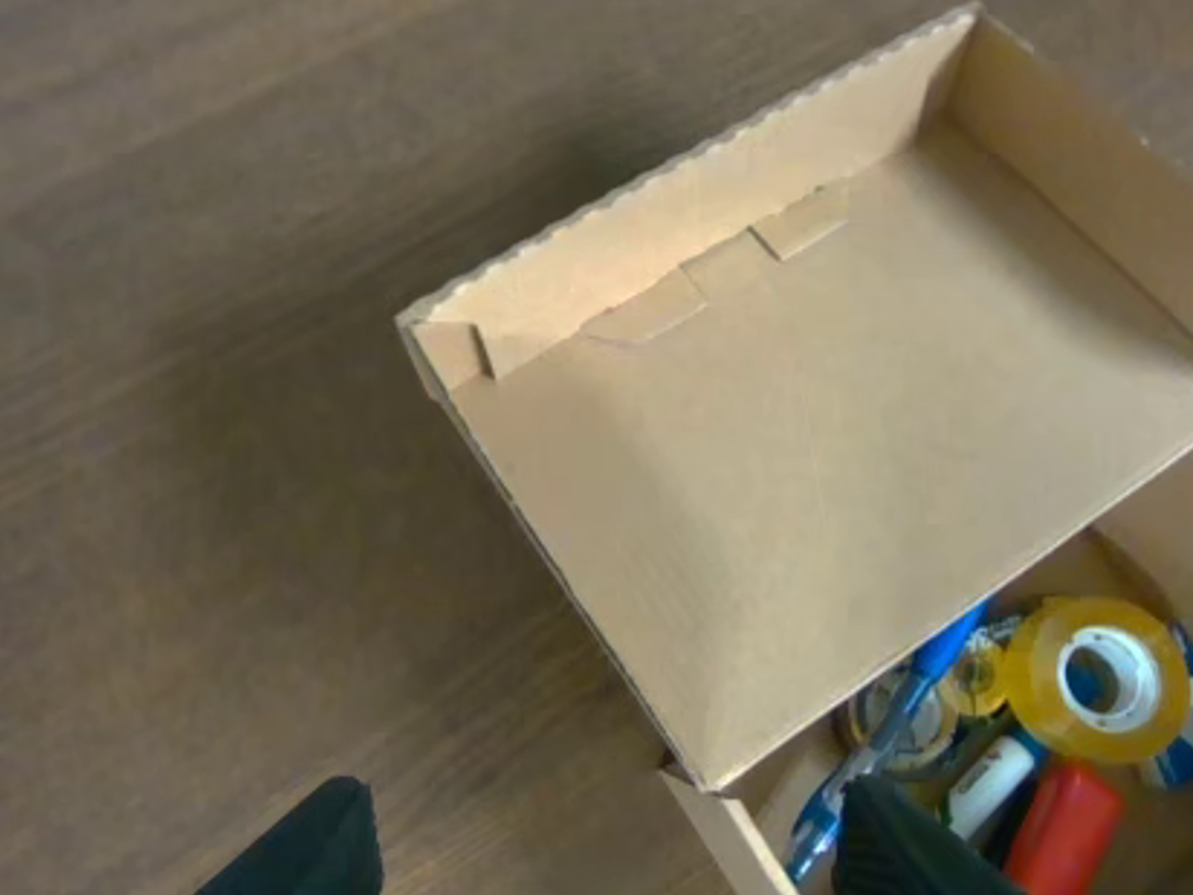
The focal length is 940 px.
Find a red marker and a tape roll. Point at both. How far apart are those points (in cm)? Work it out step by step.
Red marker: at (1058, 853), depth ≈ 29.5 cm
Tape roll: at (1095, 673), depth ≈ 32.1 cm
Gap across the image ≈ 5.8 cm
Depth gap = 32.1 − 29.5 = 2.6 cm
Straight-line distance = √(gap across the image² + depth gap²) = √(5.8² + 2.6²) = 6.4 cm
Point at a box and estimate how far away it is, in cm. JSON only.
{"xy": [844, 386], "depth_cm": 27.1}
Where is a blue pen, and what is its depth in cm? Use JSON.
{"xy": [916, 687], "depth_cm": 31.2}
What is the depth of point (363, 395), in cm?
34.5
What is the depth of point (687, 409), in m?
0.27
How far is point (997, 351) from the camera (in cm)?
27.3
